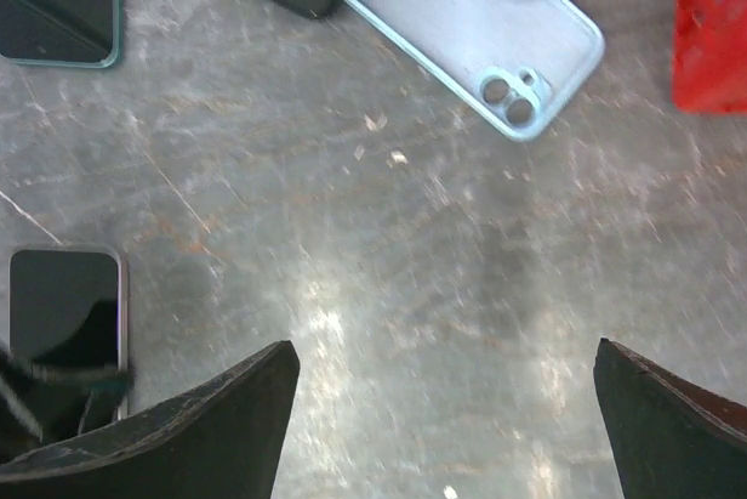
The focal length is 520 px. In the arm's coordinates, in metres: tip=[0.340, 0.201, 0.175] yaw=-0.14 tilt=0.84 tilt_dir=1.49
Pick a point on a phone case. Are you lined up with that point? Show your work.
Phone case: pixel (512, 51)
Spot straight below the gripper: (464, 309)
Error right in the picture ≈ 0.028 m
Error up in the picture ≈ 0.145 m
Picture right, in the arm's axes = (cos(yaw), sin(yaw)) = (cos(-0.14), sin(-0.14)) = (0.990, -0.140)
Picture up, in the arm's axes = (-sin(yaw), cos(yaw)) = (0.140, 0.990)
Move = error right · picture right + error up · picture up = 0.028 · (0.990, -0.140) + 0.145 · (0.140, 0.990) = (0.048, 0.140) m
Goal = tip + move = (0.340, 0.201) + (0.048, 0.140) = (0.388, 0.341) m
Distance to move = √(0.048² + 0.140²) = 0.148 m
Lined up (within 0.02 m)? 0.148 ≥ 0.02, so no
